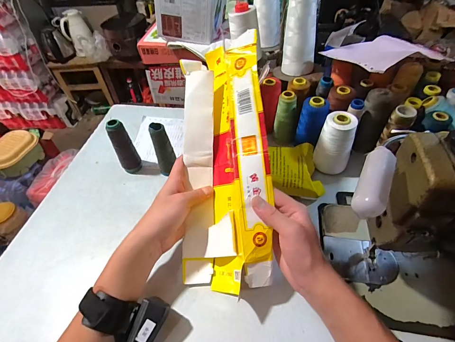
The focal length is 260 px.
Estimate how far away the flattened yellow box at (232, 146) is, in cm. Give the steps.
Endpoints: (226, 41), (227, 294)
Actual size ≈ 35.9 cm
Size in pixels = √((227 − 226)² + (294 − 41)²) = 253 px
Depth = focal length × actual size ÷ size in pixels = 260 × 35.9 ÷ 253 = 36.9 cm
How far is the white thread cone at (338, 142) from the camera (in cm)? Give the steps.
Endpoints: (344, 111), (326, 174)
Actual size ≈ 11.3 cm
Size in pixels = √((344 − 326)² + (174 − 111)²) = 66 px
Depth = focal length × actual size ÷ size in pixels = 260 × 11.3 ÷ 66 = 44.5 cm
